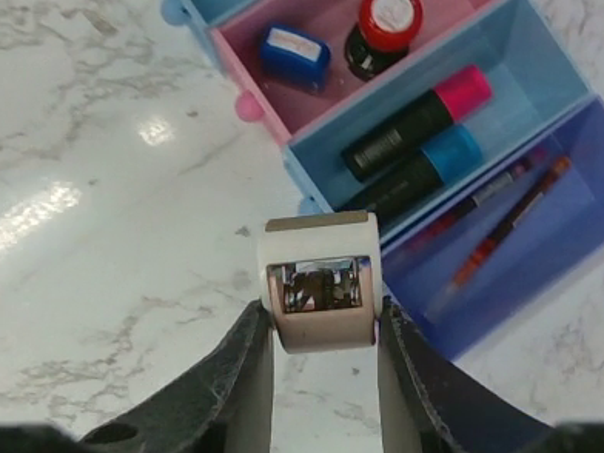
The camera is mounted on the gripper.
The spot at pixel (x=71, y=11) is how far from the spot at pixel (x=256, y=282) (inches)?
~8.5 in.
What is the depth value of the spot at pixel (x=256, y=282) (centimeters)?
~40.1 cm.
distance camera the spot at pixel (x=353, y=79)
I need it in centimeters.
~40.0 cm.
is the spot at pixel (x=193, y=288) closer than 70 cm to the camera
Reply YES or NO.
YES.
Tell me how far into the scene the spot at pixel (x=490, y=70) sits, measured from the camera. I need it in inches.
~15.8 in.
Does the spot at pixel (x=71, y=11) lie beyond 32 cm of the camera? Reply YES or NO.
YES.
